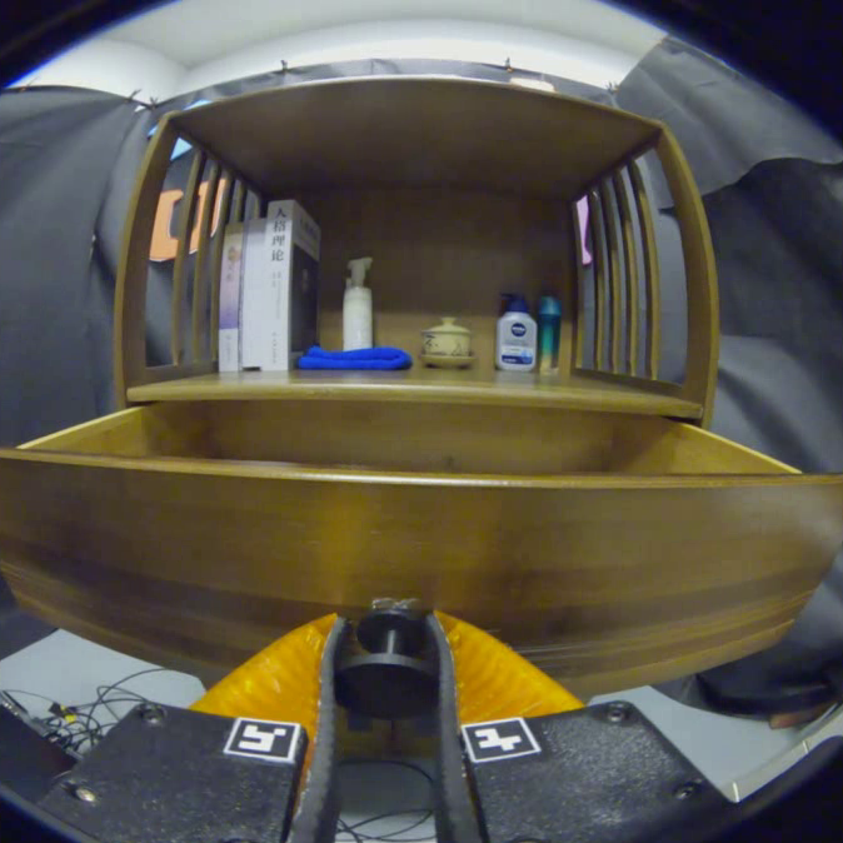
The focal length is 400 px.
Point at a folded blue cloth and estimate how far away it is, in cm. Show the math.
Location: (353, 359)
Edge pixels: (299, 359), (410, 357)
Span in pixels = √((410 - 299)² + (359 - 357)²) = 111 px
Real span ≈ 14.2 cm
Distance = focal length × real span / span in pixels = 400 × 14.2 / 111 = 51.2 cm
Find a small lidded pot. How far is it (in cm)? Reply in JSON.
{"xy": [447, 339], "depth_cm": 54.5}
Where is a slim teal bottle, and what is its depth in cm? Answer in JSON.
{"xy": [550, 330], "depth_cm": 58.2}
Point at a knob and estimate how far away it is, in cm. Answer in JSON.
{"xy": [388, 669], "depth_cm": 9.8}
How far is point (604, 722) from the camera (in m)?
0.05
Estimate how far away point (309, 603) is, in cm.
14.0
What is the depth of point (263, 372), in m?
0.46
